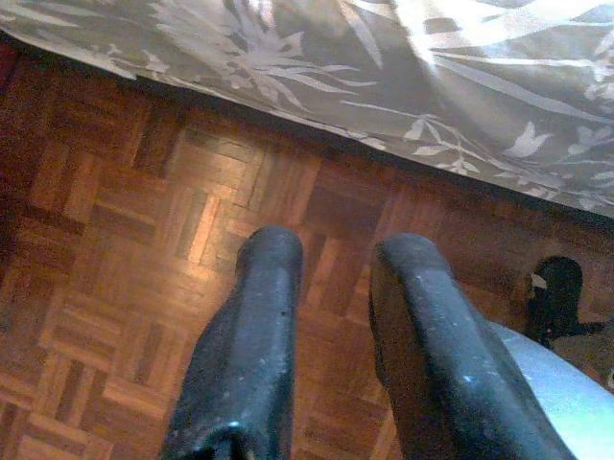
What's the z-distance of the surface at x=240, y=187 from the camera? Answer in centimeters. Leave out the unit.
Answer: 68.1
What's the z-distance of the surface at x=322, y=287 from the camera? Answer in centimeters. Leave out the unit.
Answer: 67.3
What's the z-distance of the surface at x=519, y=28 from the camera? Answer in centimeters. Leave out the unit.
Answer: 24.8
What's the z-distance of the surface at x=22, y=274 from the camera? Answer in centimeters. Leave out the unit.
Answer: 73.0
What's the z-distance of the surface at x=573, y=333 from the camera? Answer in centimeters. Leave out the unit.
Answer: 60.1
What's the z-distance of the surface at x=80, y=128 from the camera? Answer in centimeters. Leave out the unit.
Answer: 70.4
